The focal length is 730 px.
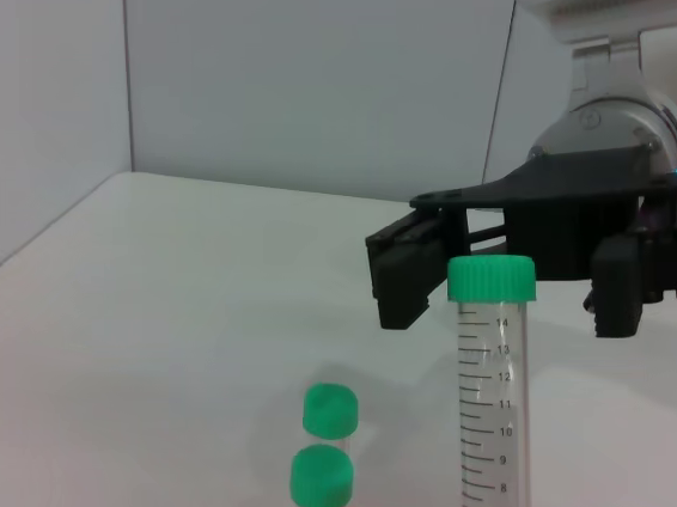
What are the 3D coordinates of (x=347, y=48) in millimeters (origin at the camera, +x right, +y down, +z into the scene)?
(9, -199, 707)

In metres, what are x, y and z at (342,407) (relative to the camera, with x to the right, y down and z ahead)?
(0.001, 0.056, 0.266)

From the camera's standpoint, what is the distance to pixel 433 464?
0.42m

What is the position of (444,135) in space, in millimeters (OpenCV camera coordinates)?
(106, -119, 738)

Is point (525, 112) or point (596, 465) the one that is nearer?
point (596, 465)

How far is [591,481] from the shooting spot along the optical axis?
41.8 cm

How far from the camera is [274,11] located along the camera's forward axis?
0.70m

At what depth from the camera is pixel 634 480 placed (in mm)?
423

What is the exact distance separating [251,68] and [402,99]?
0.502ft

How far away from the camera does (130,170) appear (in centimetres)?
78.2

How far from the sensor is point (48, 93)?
594 mm

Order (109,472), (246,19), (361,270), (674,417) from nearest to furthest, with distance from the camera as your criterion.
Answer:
1. (109,472)
2. (674,417)
3. (361,270)
4. (246,19)

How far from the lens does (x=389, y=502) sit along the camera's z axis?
38.7 centimetres

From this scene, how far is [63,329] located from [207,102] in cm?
32.6

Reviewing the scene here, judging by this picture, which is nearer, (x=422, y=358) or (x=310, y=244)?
(x=422, y=358)

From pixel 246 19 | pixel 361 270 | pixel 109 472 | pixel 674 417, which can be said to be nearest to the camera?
pixel 109 472

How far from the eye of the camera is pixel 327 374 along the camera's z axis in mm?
480

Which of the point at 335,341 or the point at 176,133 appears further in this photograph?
the point at 176,133

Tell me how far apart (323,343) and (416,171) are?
30.0 centimetres

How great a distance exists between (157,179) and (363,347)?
1.130 feet

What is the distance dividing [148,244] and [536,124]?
390 millimetres

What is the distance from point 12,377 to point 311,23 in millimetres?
428

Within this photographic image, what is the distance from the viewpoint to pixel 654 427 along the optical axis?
1.532ft
